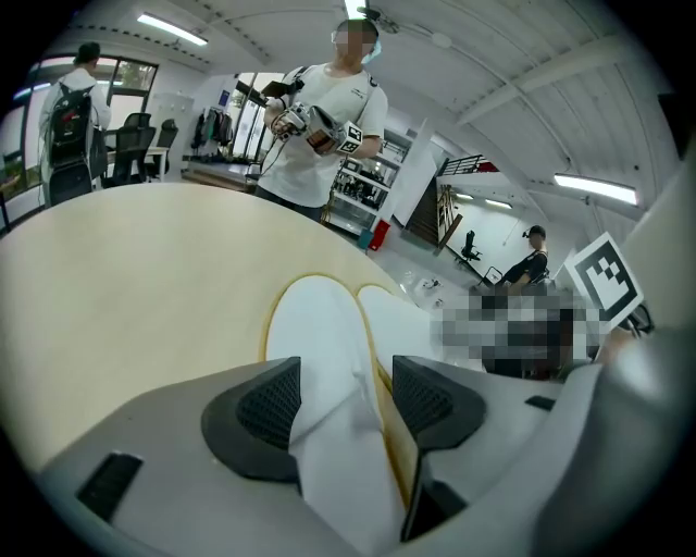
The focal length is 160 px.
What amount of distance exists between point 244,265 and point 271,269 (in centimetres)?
3.8

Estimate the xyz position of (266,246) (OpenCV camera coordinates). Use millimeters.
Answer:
(-140, -54, 259)

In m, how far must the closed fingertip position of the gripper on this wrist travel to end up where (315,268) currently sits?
0.184

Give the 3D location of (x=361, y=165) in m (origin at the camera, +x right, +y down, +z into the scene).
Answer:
(0.187, -1.795, 2.328)

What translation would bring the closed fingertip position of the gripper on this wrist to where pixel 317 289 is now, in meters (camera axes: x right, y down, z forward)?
(-0.052, -0.037, 0.108)

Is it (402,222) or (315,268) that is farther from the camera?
(402,222)

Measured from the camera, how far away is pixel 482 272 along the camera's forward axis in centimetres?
414.0

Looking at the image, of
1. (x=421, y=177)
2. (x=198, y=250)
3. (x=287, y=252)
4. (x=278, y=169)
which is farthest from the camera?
(x=421, y=177)

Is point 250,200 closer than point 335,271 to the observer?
No

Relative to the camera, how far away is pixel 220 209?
0.296 m

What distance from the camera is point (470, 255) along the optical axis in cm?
444.5

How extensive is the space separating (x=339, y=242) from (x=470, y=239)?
5395 millimetres

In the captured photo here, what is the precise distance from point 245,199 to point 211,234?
24.4 cm

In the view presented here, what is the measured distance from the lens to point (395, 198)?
8.293ft

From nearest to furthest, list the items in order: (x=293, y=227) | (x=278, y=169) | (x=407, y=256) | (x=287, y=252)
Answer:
1. (x=287, y=252)
2. (x=293, y=227)
3. (x=278, y=169)
4. (x=407, y=256)

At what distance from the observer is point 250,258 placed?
217 millimetres

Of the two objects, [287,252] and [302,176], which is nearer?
[287,252]

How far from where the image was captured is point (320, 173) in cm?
69.2

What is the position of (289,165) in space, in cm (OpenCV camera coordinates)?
(-28.0, -52.4, 65.5)

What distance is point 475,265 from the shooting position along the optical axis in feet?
14.468

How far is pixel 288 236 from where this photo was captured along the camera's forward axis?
31.9cm

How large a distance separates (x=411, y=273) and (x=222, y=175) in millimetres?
4254

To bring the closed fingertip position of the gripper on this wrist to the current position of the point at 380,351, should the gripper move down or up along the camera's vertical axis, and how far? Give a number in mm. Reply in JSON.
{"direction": "down", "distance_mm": 33}

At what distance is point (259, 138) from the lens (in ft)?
16.520

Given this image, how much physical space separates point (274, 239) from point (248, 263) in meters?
0.095

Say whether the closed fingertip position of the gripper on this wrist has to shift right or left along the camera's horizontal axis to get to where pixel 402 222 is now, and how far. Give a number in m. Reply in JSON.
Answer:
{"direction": "right", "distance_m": 1.616}

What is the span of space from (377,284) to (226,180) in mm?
3932
